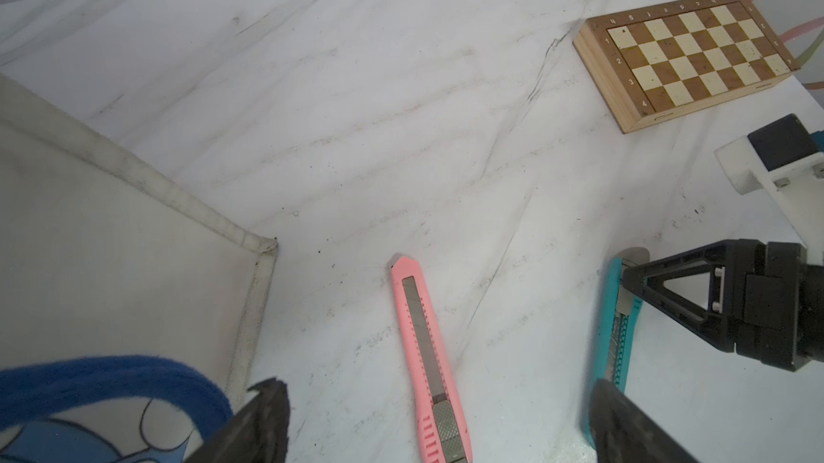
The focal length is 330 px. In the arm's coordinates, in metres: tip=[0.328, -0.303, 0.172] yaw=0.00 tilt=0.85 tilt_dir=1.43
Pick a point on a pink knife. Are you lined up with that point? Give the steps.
Pink knife: at (419, 335)
Going straight down, the gripper lands at: (407, 369)
Offset right in the image: about 0.008 m
Offset up in the image: about 0.023 m
Image right, in the arm's axes = (cos(yaw), sin(yaw)) = (cos(0.00), sin(0.00)) = (1.000, 0.000)
Image up, in the arm's axes = (-sin(yaw), cos(yaw)) = (0.000, 1.000)
Move = offset right * image right + offset up * image up = 0.008 * (1.000, 0.000) + 0.023 * (0.000, 1.000) = (0.008, 0.023) m
New position = tip + move = (0.328, -0.303) + (0.008, 0.023) = (0.336, -0.280) m
Length of the move = sqrt(0.008^2 + 0.023^2) = 0.024 m
Lined up (within 0.02 m)? 0.024 >= 0.02, so no
